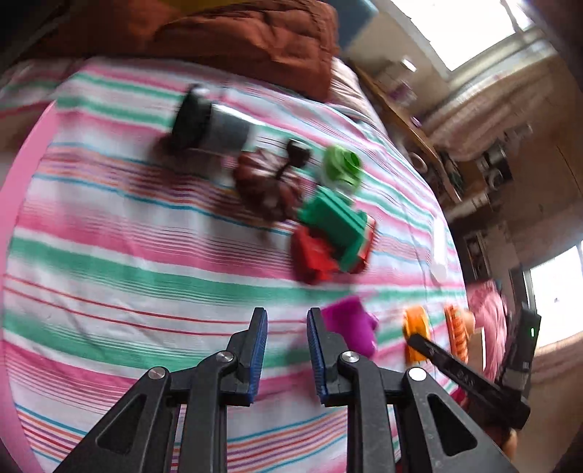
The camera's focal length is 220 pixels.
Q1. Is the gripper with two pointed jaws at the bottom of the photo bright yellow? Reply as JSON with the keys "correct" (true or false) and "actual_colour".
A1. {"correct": false, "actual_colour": "black"}

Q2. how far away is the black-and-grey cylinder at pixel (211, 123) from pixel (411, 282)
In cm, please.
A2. 29.9 cm.

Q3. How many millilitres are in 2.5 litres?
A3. 2,500 millilitres

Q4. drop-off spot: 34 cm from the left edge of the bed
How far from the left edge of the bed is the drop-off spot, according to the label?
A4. The drop-off spot is 34 cm from the left edge of the bed.

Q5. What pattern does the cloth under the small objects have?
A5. Multicoloured stripes

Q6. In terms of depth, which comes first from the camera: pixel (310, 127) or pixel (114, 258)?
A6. Pixel (114, 258).

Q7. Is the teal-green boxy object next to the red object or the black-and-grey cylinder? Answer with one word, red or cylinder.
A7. Red

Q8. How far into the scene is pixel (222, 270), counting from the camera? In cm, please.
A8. 14.0 cm.

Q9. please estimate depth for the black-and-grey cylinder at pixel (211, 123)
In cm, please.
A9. 12.8 cm.

